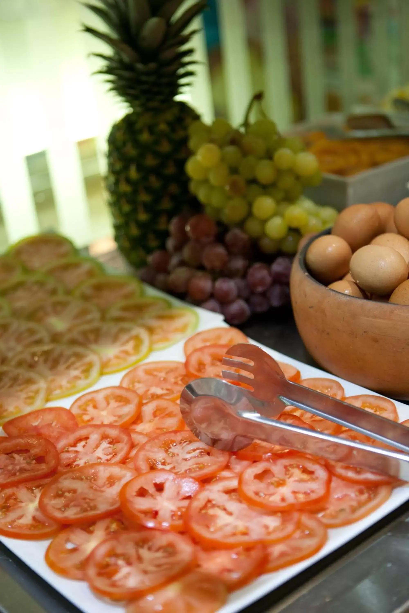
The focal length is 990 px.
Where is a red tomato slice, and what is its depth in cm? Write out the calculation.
Pixel: (138, 563)
Opposite edges: (85, 576), (193, 548)
Size in pixels = √((193 - 85)² + (576 - 548)²) = 112 px
Actual size ≈ 7.9 cm
Depth = focal length · actual size / size in pixels = 990 · 7.9 / 112 = 69.8 cm
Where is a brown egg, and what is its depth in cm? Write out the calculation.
Pixel: (357, 225)
Opposite edges: (332, 233), (379, 217)
Size in pixels = √((379 - 332)² + (233 - 217)²) = 50 px
Actual size ≈ 4.5 cm
Depth = focal length · actual size / size in pixels = 990 · 4.5 / 50 = 89.1 cm
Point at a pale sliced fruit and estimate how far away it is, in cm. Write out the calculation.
Pixel: (61, 367)
Opposite edges: (11, 358), (99, 374)
Size in pixels = √((99 - 11)² + (374 - 358)²) = 89 px
Actual size ≈ 8.4 cm
Depth = focal length · actual size / size in pixels = 990 · 8.4 / 89 = 93.4 cm
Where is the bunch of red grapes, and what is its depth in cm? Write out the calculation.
Pixel: (217, 270)
Opposite edges: (157, 251), (289, 296)
Size in pixels = √((289 - 157)² + (296 - 251)²) = 139 px
Actual size ≈ 14.3 cm
Depth = focal length · actual size / size in pixels = 990 · 14.3 / 139 = 101.8 cm
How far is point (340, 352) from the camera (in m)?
0.846
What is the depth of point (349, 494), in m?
0.743
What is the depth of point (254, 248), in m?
1.036
